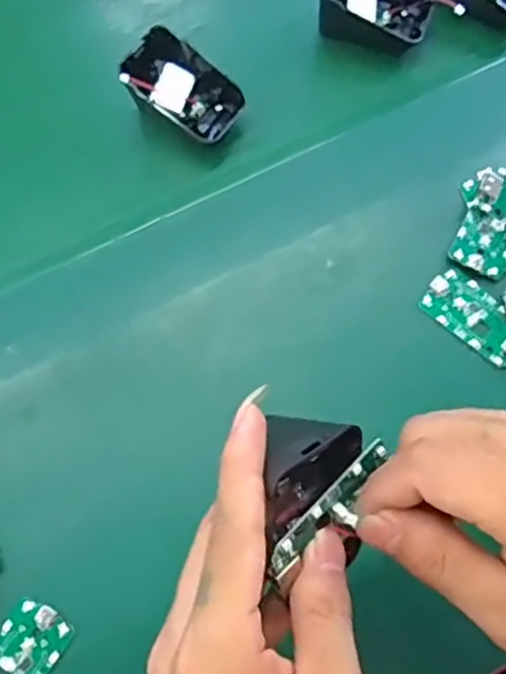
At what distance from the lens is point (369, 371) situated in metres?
0.373

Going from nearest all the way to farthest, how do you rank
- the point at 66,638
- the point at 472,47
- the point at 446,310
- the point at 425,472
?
the point at 425,472
the point at 66,638
the point at 446,310
the point at 472,47

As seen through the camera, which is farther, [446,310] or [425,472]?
[446,310]

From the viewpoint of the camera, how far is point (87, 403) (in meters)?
0.377

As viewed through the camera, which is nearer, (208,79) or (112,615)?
(112,615)

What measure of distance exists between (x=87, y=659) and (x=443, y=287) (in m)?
0.270

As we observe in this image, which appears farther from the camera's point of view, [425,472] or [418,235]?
[418,235]

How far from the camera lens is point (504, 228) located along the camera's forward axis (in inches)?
15.18

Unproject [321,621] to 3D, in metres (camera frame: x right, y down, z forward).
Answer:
(0.023, 0.094, 0.223)

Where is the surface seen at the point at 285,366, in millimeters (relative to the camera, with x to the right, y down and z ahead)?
(18, 16, 372)

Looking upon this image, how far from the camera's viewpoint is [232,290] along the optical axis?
0.385m

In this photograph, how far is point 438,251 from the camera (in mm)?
394

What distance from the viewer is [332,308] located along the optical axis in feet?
1.255

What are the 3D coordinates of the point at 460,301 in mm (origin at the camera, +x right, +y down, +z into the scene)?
(117, -20, 382)

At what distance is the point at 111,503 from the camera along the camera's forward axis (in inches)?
14.26

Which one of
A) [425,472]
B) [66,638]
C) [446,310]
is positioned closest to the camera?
[425,472]

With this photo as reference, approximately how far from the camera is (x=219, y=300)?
0.383m

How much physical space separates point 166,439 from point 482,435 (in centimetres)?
19.1

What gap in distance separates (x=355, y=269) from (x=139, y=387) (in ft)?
0.457

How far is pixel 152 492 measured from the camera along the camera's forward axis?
364mm

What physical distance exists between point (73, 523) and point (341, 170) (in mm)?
261

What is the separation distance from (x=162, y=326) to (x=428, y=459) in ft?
0.660

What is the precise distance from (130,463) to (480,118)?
31.2 cm
